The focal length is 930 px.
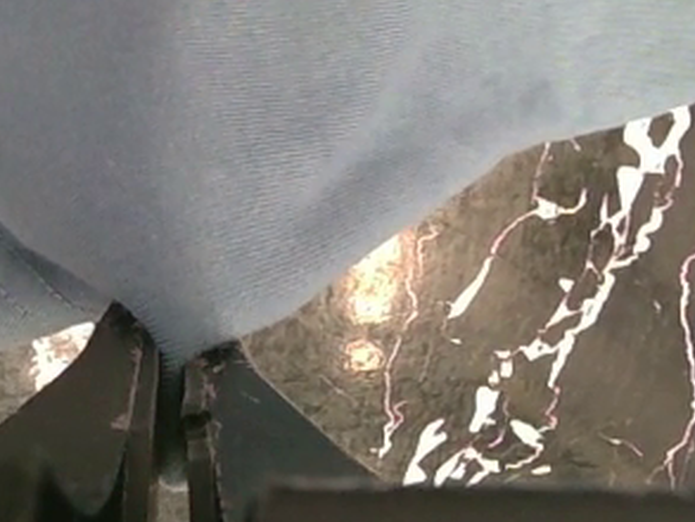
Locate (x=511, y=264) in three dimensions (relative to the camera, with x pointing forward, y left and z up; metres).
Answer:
(0.265, -0.044, 0.000)

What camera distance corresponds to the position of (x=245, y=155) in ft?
0.558

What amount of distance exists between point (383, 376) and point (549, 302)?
0.054 metres

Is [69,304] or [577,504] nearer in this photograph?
[577,504]

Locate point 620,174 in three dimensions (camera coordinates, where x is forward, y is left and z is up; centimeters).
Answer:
(27.1, -7.4, 2.5)

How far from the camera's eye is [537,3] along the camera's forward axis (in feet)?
0.685

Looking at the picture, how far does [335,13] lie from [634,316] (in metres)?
0.157

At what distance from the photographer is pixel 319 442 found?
3.60 inches

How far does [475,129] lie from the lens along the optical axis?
0.700 feet

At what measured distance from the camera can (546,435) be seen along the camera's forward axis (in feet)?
0.971

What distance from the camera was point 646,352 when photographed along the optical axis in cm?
30.2

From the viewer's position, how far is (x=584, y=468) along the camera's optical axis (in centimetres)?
30.9

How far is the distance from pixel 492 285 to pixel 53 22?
0.486ft

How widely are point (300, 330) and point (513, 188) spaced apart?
0.069 m

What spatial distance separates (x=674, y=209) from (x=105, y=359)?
21.6 cm

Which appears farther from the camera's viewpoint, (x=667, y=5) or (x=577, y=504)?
(x=667, y=5)

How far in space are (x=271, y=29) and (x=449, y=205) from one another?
90 mm

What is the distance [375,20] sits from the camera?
0.185 metres

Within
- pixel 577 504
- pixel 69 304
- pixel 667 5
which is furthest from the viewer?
pixel 667 5

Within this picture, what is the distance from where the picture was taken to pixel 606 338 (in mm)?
292

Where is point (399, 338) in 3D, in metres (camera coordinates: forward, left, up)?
(0.258, -0.013, -0.020)

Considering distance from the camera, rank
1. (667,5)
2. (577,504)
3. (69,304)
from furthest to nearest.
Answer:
1. (667,5)
2. (69,304)
3. (577,504)
